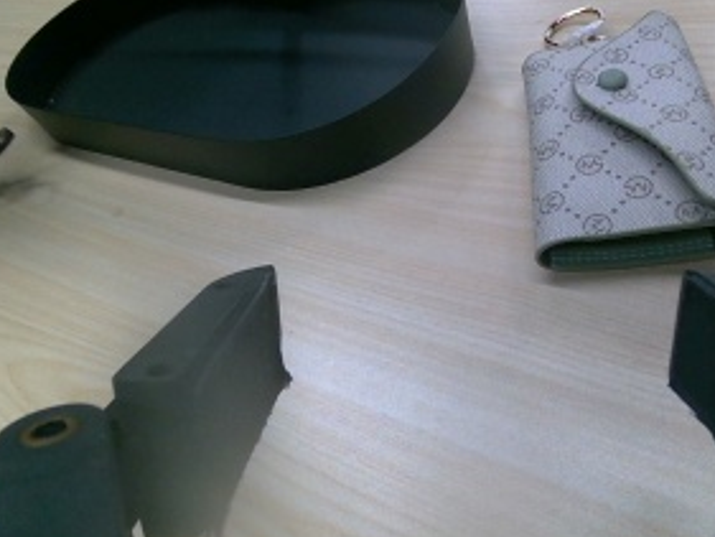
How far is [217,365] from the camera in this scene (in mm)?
74

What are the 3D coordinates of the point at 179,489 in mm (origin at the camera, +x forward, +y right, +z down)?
(71, -22, 27)

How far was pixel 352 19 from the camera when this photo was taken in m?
0.317

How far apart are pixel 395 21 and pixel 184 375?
0.910ft

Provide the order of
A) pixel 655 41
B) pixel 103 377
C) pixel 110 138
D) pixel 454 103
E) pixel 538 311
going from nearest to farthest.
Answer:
pixel 538 311 < pixel 655 41 < pixel 103 377 < pixel 454 103 < pixel 110 138

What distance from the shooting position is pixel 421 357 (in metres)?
0.178

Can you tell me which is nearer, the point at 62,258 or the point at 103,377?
the point at 103,377

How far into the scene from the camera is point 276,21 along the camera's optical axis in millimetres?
346

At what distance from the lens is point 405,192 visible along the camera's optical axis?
225 mm

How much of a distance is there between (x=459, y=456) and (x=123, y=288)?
0.162 meters

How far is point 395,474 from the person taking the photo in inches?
6.24

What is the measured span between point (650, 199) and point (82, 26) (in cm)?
38.8

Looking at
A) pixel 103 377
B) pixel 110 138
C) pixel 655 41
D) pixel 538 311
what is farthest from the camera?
pixel 110 138

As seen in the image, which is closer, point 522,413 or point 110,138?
point 522,413

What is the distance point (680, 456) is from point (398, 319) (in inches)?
3.71

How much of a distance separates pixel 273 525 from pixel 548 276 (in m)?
0.114

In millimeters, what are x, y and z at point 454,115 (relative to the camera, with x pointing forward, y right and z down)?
(243, 44, -68)

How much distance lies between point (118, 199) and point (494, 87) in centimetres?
19.0

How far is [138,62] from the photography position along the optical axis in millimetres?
374

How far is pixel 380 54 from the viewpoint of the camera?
28.6 cm

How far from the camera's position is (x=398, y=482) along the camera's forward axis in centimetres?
15.7

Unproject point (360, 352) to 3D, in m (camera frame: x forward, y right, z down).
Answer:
(0.187, 0.001, 0.028)

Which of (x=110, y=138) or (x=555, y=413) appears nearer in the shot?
(x=555, y=413)
